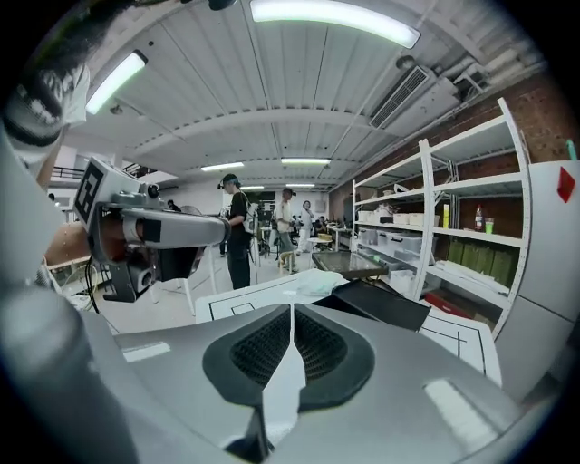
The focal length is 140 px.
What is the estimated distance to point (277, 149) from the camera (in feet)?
10.606

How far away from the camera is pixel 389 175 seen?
196.2 cm

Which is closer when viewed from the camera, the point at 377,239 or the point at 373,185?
the point at 377,239

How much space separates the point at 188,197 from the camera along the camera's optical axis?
442.8cm

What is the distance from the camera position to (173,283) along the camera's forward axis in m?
1.836

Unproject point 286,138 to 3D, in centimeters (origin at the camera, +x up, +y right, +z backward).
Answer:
(217.1, -6.0, -272.5)

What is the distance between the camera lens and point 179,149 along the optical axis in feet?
8.320

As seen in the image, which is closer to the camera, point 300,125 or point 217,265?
point 300,125

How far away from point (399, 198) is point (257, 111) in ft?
8.569

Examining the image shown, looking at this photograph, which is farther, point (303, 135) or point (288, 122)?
point (303, 135)

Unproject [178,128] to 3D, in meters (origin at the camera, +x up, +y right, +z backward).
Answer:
(2.040, -2.127, -1.797)

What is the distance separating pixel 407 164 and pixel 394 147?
118.7 centimetres

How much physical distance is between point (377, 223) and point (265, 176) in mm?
4297

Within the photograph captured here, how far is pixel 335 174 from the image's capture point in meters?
4.969

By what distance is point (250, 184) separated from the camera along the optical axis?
5043 millimetres

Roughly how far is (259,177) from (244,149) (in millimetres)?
1872

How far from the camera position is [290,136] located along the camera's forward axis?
2661mm

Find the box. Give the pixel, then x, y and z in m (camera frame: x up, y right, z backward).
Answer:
(381, 305), at (-0.187, 0.240, -0.291)
